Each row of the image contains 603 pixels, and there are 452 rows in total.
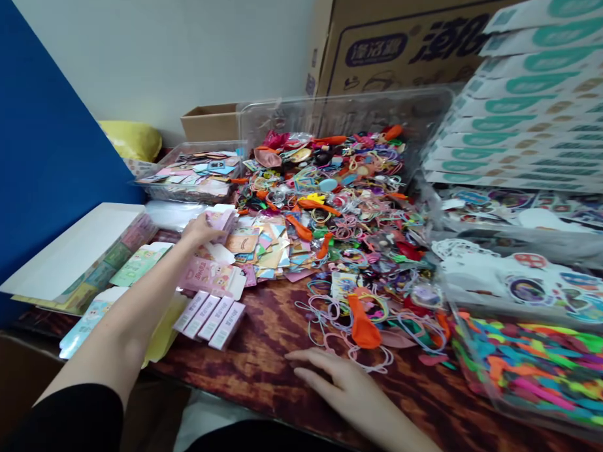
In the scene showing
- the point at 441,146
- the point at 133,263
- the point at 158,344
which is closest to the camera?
the point at 158,344

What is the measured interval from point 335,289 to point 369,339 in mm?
110

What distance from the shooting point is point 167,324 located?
0.30 meters

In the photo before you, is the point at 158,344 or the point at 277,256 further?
the point at 277,256

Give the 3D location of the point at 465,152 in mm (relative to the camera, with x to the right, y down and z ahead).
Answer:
(291, -187, 539)

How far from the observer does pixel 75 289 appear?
0.27 meters

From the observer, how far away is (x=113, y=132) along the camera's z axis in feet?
2.19

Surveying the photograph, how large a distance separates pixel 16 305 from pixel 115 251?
10.97 inches

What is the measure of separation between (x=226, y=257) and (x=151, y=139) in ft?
3.12

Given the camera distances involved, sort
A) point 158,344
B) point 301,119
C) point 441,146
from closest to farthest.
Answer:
point 158,344 < point 441,146 < point 301,119

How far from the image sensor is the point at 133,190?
1.736ft

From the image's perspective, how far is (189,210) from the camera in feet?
1.99

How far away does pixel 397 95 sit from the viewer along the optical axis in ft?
1.96

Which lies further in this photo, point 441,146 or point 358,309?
point 441,146

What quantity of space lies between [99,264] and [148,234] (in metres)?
0.17

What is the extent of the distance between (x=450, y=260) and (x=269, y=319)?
0.37 meters

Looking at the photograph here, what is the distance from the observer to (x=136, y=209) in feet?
1.39

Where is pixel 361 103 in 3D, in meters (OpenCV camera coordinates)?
(0.144, -0.428, 0.642)

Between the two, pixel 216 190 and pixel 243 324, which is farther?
pixel 216 190

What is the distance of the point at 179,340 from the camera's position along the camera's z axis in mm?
321

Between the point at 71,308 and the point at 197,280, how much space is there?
245 millimetres

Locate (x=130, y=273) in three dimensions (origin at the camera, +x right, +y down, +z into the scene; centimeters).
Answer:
(-35.6, 13.8, 35.0)

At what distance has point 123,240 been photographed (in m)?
0.38
